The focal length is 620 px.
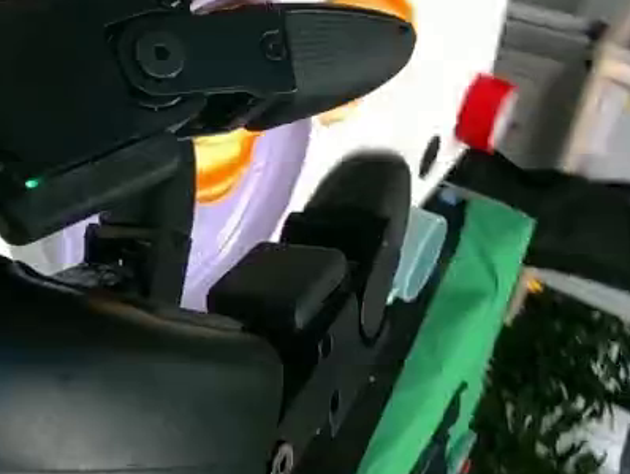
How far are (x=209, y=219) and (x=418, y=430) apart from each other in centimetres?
68.2

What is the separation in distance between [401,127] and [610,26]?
139.0 centimetres

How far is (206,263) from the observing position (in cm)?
39.1

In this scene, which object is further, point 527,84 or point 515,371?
point 515,371

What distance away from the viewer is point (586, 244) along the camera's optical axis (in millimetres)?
1349

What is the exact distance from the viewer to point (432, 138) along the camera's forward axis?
74.3cm

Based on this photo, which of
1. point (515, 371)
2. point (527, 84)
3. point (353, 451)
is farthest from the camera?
point (515, 371)

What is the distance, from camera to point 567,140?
1793 millimetres

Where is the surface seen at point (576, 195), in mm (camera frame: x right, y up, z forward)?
(575, 92, 1382)

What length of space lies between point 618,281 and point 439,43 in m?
0.937

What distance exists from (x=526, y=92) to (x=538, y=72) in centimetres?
6.9

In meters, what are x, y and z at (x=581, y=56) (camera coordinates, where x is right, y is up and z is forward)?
(0.747, 0.508, 1.746)

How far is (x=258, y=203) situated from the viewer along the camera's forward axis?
0.411m

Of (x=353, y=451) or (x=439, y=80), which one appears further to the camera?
(x=353, y=451)

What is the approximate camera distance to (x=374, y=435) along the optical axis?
91.0 cm

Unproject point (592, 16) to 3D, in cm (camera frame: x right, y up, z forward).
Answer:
(81.5, 64.9, 182.3)

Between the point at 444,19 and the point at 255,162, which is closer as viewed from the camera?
the point at 255,162

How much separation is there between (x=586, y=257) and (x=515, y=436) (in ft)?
9.602

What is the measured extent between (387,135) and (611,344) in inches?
149.29

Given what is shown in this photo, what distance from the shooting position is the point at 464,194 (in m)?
1.205

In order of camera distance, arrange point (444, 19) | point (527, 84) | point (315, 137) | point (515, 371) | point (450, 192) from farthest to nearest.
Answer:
point (515, 371)
point (527, 84)
point (450, 192)
point (444, 19)
point (315, 137)

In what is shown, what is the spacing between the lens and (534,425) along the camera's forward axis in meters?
3.911

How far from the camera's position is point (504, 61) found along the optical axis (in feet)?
6.140
